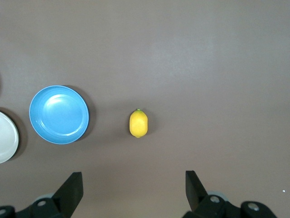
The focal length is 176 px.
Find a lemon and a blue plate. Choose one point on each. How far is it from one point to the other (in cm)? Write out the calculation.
Lemon: at (138, 123), depth ~ 54.2 cm
Blue plate: at (59, 114), depth ~ 59.5 cm
Gap in the image plane ~ 27.4 cm
Depth gap = 59.5 - 54.2 = 5.3 cm
Straight-line distance = sqrt(gap in the image plane**2 + depth gap**2) = sqrt(27.4**2 + 5.3**2) = 27.9 cm
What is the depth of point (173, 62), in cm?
56.5
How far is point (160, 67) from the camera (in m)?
0.568
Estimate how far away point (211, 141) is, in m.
0.607
